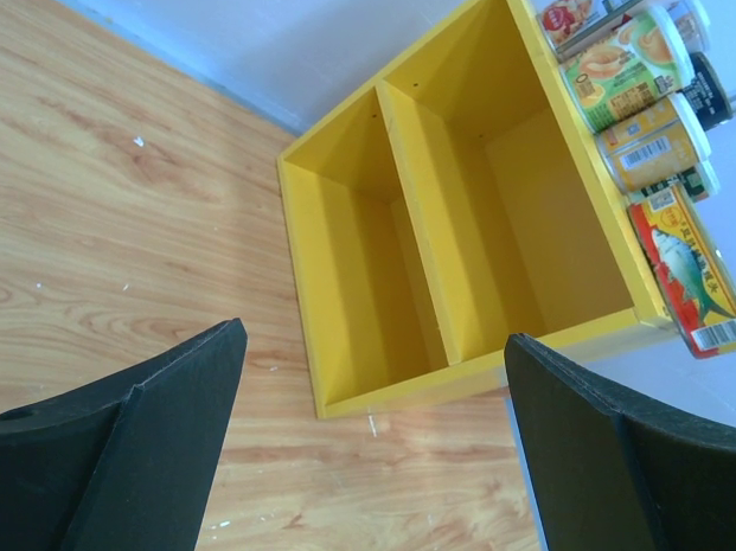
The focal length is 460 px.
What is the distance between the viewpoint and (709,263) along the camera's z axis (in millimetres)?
339

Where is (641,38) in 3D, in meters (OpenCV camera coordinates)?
(0.228, -0.197, 0.378)

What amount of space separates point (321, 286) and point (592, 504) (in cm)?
49.9

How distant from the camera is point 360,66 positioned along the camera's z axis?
0.634 meters

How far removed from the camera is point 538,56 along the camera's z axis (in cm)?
39.8

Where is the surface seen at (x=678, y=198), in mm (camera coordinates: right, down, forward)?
(257, -64, 375)

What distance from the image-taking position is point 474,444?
720 mm

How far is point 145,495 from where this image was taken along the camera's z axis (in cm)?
8.5

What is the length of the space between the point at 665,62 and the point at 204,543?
0.542 meters

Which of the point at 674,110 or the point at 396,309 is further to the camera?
the point at 396,309

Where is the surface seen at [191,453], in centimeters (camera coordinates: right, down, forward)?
(-4.1, 4.1, 10.7)

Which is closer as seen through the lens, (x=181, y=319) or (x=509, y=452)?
(x=181, y=319)

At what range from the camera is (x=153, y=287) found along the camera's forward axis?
42.4cm

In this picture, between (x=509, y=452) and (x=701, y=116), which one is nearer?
(x=701, y=116)

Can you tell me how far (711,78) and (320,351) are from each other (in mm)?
479

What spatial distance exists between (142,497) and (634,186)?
45.3cm

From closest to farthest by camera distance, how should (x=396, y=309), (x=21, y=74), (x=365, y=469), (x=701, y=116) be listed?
(x=21, y=74) → (x=701, y=116) → (x=365, y=469) → (x=396, y=309)

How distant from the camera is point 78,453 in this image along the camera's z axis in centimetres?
6.6

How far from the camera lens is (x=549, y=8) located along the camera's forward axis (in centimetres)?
44.2

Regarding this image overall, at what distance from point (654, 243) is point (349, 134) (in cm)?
37.3

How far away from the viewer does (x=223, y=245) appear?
503mm

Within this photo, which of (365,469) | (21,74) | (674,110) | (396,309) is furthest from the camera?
(396,309)

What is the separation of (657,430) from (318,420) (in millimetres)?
466
